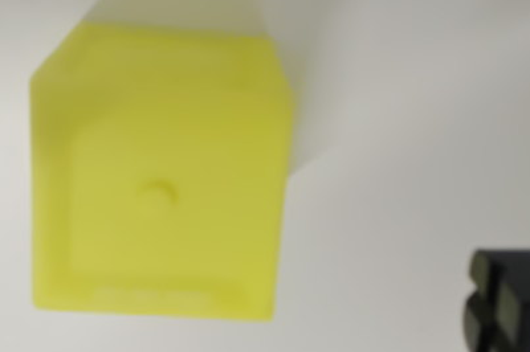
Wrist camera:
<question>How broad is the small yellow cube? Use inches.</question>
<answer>2.0</answer>
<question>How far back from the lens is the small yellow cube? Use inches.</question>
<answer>5.4</answer>
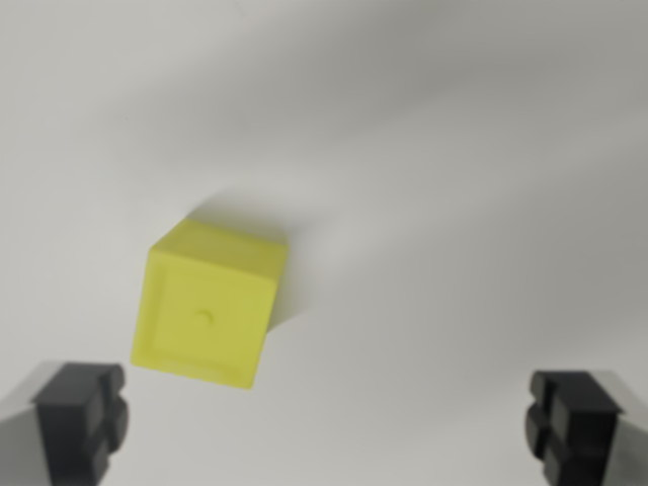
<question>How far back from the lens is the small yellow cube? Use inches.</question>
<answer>8.3</answer>
